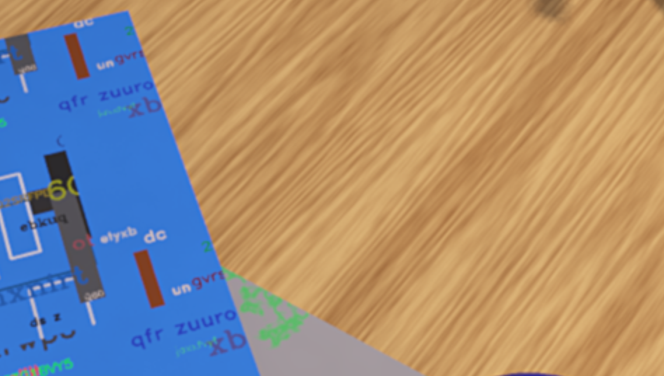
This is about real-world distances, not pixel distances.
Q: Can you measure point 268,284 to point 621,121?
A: That's roughly 6.1 in.
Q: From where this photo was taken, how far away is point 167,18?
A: The camera is 22.4 in from point 167,18.
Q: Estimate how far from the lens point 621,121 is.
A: The camera is 21.3 in from point 621,121.
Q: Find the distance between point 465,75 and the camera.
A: Somewhere near 21.8 in.
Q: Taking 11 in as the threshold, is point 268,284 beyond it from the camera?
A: yes
